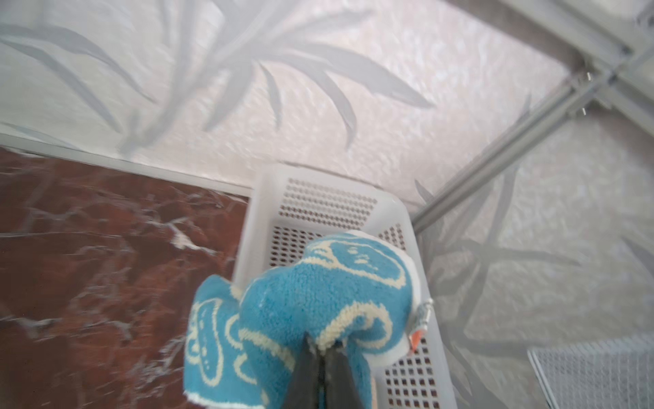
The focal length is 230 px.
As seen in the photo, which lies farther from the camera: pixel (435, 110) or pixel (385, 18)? pixel (435, 110)
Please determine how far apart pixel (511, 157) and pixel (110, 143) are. roughly 67.2cm
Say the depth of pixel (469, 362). roughly 40.0cm
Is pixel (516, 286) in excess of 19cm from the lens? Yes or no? yes
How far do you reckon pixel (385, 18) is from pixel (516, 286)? roughly 40.1cm
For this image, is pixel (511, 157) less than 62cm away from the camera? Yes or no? yes
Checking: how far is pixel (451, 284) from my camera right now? roughly 45.9cm
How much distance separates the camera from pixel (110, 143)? roughly 39.3cm
